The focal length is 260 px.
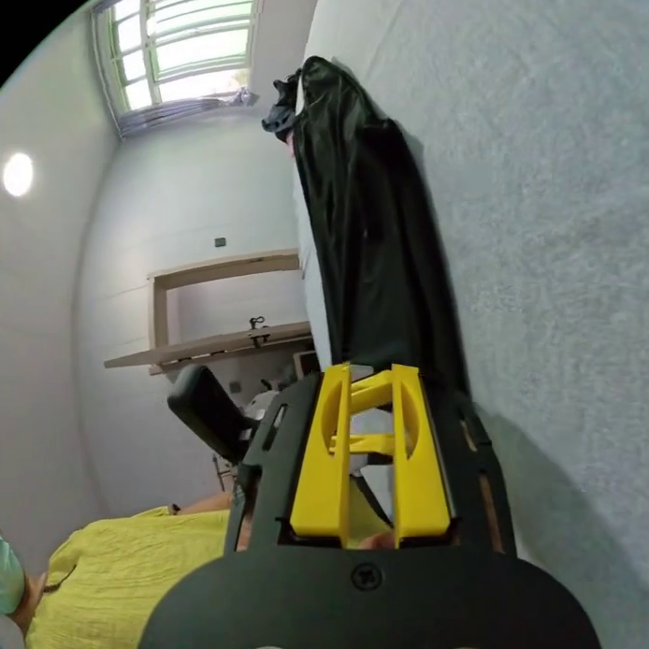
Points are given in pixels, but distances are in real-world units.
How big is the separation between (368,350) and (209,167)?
13.636 ft

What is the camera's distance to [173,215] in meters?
3.151

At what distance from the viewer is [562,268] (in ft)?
0.318

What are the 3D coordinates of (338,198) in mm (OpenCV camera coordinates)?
(16, -218, 434)

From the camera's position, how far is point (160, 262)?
300.4cm

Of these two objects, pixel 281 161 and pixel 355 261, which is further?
pixel 281 161

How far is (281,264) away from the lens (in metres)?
3.353

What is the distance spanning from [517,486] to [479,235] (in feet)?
0.590

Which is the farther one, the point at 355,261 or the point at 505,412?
the point at 355,261

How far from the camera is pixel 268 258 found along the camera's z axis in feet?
10.457

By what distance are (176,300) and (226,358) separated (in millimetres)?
1179

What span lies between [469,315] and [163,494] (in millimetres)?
3581

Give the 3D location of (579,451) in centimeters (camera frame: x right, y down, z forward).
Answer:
(13.3, 6.1, 8.1)

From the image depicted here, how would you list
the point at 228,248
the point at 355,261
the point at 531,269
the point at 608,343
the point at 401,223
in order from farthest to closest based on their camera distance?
the point at 228,248, the point at 355,261, the point at 401,223, the point at 531,269, the point at 608,343

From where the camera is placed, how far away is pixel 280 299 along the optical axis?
348.9 centimetres

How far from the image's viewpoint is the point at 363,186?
26.6 centimetres

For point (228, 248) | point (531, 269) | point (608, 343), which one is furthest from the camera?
point (228, 248)

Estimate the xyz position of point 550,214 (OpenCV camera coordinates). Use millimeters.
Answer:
(113, -66, 100)

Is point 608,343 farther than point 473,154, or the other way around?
point 473,154

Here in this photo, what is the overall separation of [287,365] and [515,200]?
284.5cm

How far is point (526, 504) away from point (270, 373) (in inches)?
115.20

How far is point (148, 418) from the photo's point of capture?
257.6 cm

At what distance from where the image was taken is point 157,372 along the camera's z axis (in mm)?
2675
